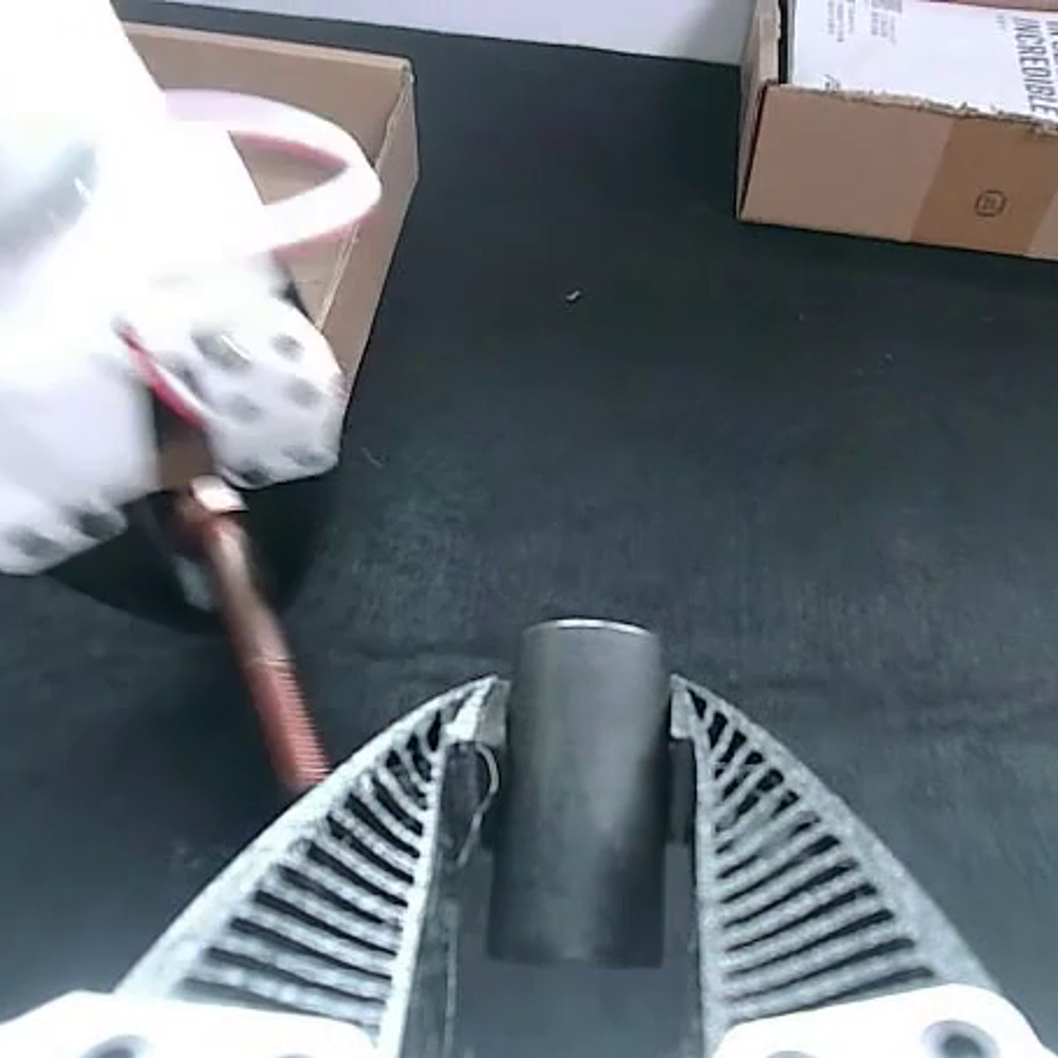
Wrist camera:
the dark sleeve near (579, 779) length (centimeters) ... 3.9
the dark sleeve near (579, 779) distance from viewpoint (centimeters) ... 12.1
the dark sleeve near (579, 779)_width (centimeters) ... 2.0
